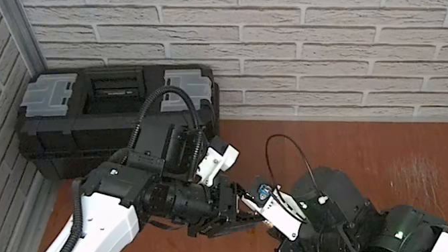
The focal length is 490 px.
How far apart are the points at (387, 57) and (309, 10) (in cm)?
22.9
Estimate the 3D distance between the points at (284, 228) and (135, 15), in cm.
65.3
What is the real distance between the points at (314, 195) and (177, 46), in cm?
69.9
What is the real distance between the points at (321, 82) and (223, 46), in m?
0.254
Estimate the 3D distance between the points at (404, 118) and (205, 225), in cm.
75.5
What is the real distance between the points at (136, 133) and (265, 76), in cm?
59.1
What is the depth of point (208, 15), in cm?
104.9
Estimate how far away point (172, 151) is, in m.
0.649
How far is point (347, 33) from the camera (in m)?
1.088
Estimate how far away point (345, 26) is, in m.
1.069
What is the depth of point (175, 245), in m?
1.001
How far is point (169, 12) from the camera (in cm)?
104.3
